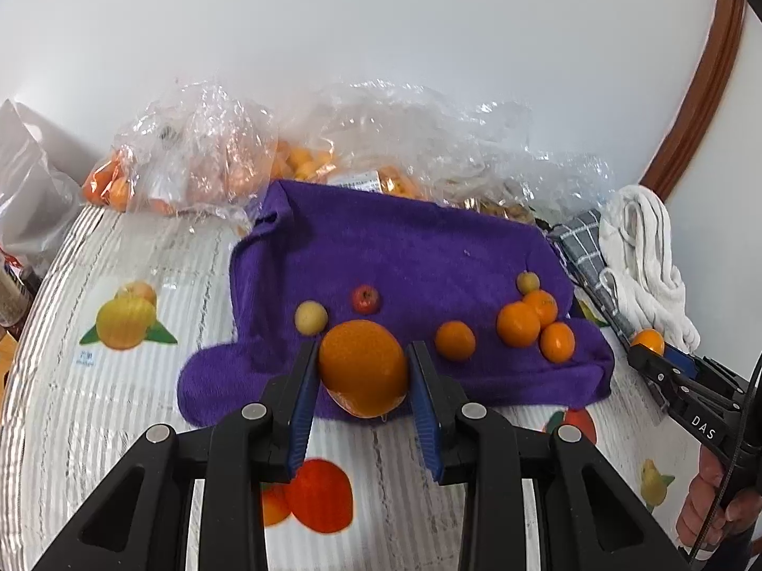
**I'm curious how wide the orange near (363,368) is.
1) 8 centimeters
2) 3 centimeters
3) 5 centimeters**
2

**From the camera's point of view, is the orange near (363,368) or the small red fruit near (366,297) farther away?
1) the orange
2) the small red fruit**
2

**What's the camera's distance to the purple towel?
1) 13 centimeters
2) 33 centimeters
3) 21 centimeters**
2

